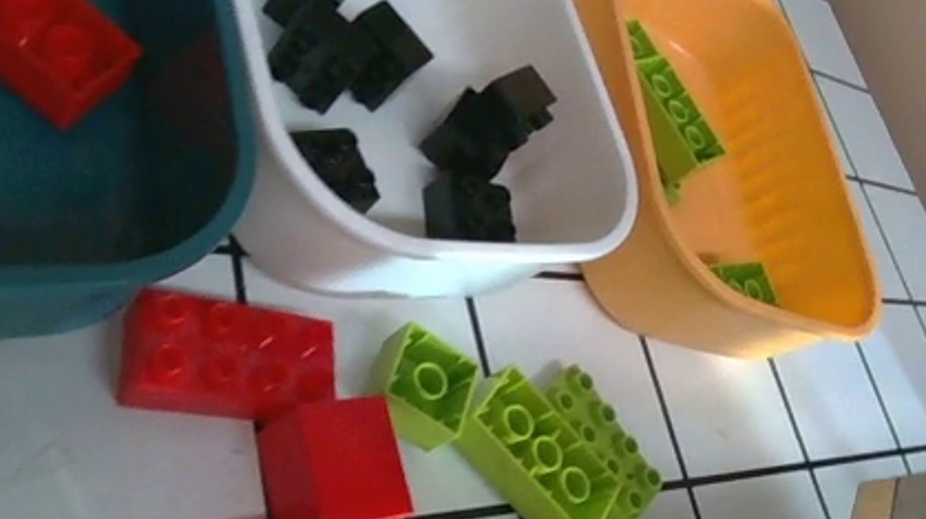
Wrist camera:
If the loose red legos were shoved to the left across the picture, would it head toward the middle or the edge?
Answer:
the edge
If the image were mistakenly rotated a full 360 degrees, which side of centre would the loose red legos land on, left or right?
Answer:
left
